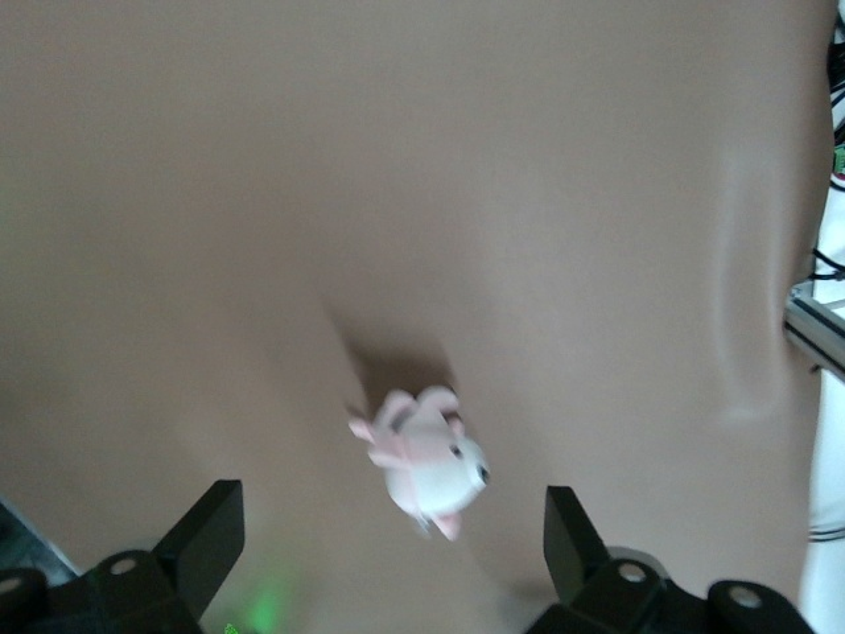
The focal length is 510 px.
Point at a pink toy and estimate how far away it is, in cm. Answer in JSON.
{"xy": [436, 468], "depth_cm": 55.1}
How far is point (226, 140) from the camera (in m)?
0.519
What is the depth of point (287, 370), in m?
0.662
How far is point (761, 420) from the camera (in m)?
0.690
